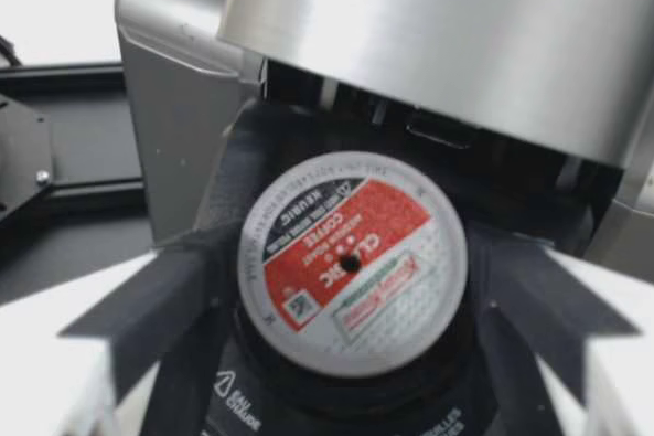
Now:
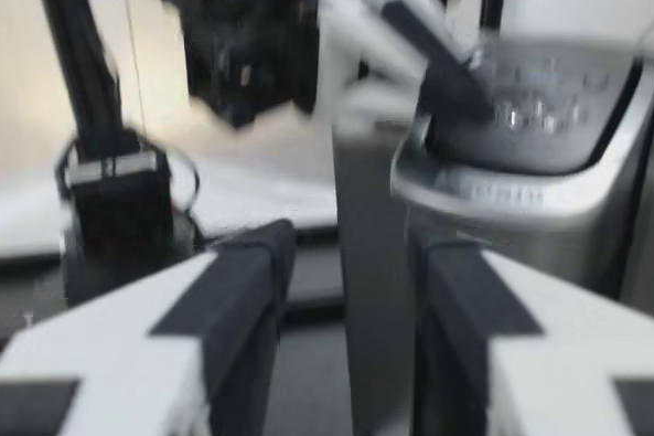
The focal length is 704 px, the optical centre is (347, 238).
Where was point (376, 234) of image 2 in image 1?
[193, 193]
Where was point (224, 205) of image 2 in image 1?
[54, 19]
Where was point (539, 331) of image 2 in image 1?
on the gripper
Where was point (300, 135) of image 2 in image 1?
out of view
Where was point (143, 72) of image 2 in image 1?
out of view
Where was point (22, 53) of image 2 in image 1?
out of view
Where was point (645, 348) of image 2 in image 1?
on the gripper
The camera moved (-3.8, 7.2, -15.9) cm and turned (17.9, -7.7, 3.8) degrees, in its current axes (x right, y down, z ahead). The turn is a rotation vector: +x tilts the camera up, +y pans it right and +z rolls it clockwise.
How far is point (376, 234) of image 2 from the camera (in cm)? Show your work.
Same point in image 1: (193, 193)
Lens distortion: small
Without the rotation = (193, 193) rotated by (-17.9, 7.7, -3.8) degrees = (292, 423)
Shift in y = 423 - 234 = 189 px
Pixels from centre = 423 - 238 = 185 px
Depth = (focal length * move down - pixels from centre * move ahead) / shift = (704 * 7.2 - 185 * (-15.9)) / 189 = (5068.8 - (-2941.5)) / 189 = 8010.3 / 189 = 42.4 cm
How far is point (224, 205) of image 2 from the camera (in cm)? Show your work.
Same point in image 1: (54, 19)
Lens distortion: small
Without the rotation = (54, 19) rotated by (-17.9, 7.7, -3.8) degrees = (164, 265)
Shift in x = 164 - 224 = -60 px
Pixels from centre = 164 - 347 = -183 px
Depth = (focal length * move right - pixels from centre * move ahead) / shift = (704 * (-3.8) - (-183) * (-15.9)) / (-60) = (-2675.2 - 2909.7) / (-60) = -5584.9 / (-60) = 93.1 cm
